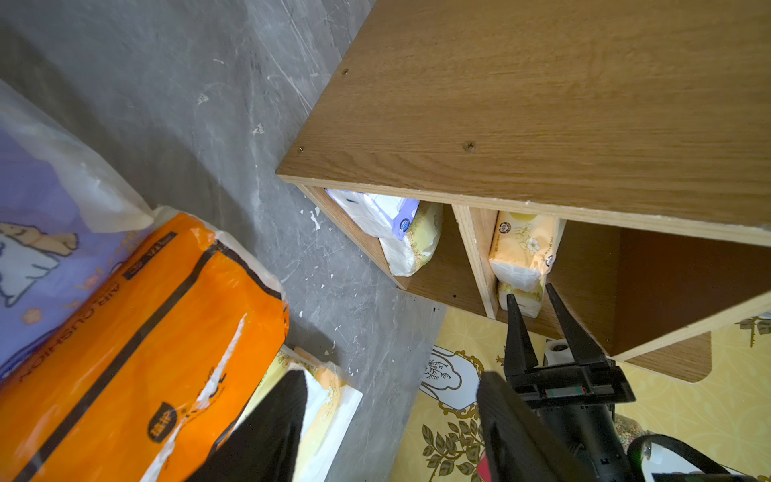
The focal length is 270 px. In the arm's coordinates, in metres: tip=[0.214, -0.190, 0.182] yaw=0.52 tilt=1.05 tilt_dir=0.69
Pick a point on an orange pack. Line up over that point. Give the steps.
Orange pack: pixel (121, 404)
Where the gripper would land: (227, 304)
Gap right in the picture ≈ -0.047 m
Gap up in the picture ≈ -0.018 m
Picture right, in the arm's axes = (cos(yaw), sin(yaw)) = (cos(0.52), sin(0.52)) = (0.868, 0.497)
Picture up, in the arm's axes = (-sin(yaw), cos(yaw)) = (-0.497, 0.868)
Move = gap right × picture right + gap up × picture up = -0.047 × (0.868, 0.497) + (-0.018) × (-0.497, 0.868) = (-0.032, -0.039) m
Target = tip + move = (0.214, -0.190) + (-0.032, -0.039) = (0.182, -0.229) m
Length of the move = √((-0.032)² + (-0.039)²) = 0.050 m
Lined up before moving (within 0.02 m)? 0.050 ≥ 0.02, so no
